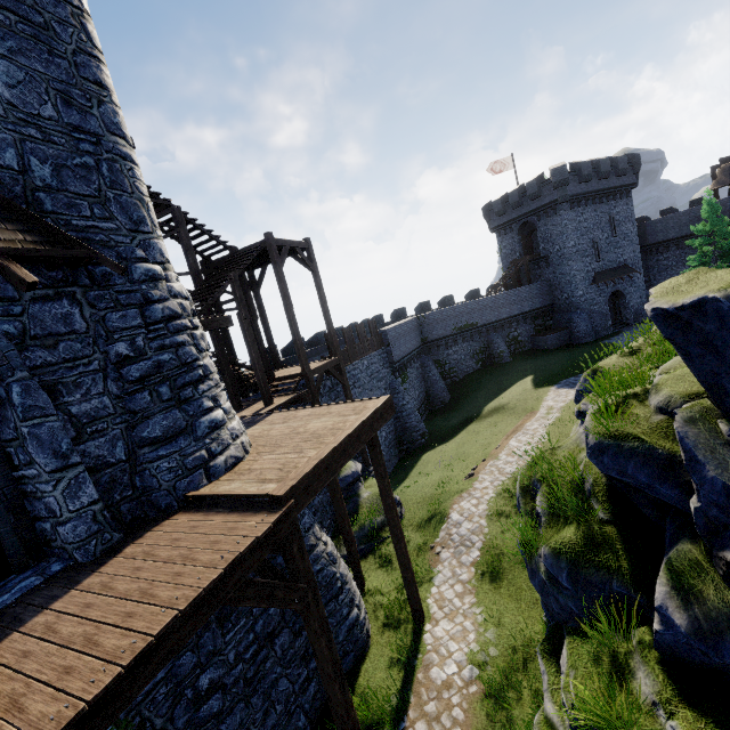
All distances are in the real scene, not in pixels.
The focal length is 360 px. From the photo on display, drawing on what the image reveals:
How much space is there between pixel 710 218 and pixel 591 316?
1140 cm

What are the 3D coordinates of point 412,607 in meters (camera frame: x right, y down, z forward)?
(1.26, 6.46, 9.73)

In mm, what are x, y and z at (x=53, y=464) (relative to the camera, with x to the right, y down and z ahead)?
(-4611, 1475, 5395)

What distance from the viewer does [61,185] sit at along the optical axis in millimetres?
6293

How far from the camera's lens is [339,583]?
908 centimetres

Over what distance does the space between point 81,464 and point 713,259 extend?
52495 mm

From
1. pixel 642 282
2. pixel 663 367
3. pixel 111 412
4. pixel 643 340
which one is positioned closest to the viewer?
pixel 111 412

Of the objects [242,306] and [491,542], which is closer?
[491,542]

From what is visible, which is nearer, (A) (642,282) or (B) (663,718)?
(B) (663,718)

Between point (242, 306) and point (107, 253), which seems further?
point (242, 306)

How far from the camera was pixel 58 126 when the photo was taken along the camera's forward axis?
6.42 meters

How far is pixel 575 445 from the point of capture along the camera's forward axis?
9188 millimetres

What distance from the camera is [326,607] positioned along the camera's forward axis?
8.70 metres

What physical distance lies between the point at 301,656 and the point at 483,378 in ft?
96.1

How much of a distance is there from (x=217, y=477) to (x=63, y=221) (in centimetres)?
528

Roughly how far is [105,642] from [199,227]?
14323mm

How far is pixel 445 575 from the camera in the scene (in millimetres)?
11414

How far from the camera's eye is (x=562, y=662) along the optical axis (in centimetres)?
565

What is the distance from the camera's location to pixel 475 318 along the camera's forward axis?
36.1 metres

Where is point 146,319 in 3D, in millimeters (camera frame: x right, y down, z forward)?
(-4245, -876, 7094)

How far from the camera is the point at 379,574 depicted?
41.8 feet

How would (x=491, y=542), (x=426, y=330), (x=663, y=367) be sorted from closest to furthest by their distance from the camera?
(x=663, y=367) < (x=491, y=542) < (x=426, y=330)

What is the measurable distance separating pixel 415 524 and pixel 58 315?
1388 cm
